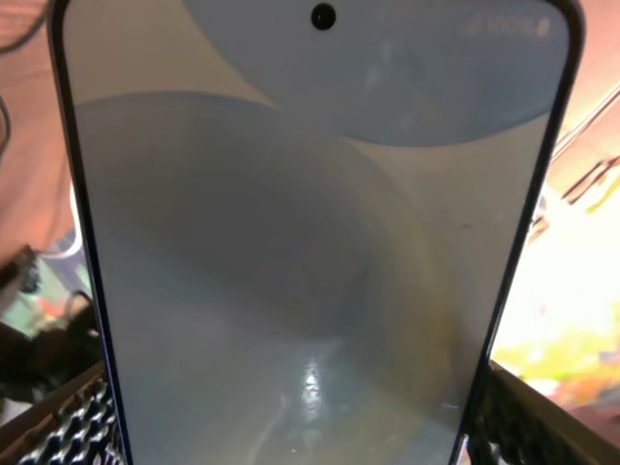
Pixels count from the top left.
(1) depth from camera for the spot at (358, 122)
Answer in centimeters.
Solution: 6.6 centimeters.
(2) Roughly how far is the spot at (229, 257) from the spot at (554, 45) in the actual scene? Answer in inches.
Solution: 2.4 inches.
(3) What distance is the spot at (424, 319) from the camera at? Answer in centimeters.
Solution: 7.9 centimeters.
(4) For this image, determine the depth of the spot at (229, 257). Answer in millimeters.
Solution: 73 millimeters.
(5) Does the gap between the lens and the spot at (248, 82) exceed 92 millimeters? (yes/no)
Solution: No.
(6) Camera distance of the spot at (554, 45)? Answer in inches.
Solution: 2.5 inches.
